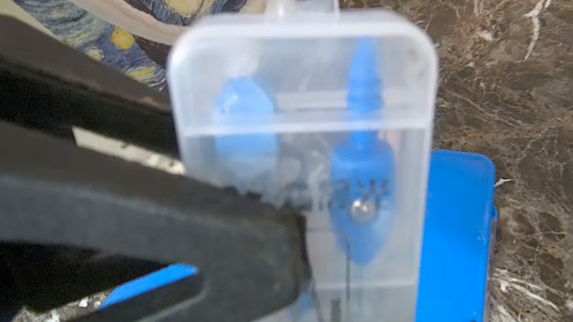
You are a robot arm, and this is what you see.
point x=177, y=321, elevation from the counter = 24 cm.
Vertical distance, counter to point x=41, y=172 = 26 cm.
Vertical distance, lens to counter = 30 cm.
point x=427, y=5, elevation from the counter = 0 cm.
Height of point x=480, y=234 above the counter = 2 cm.
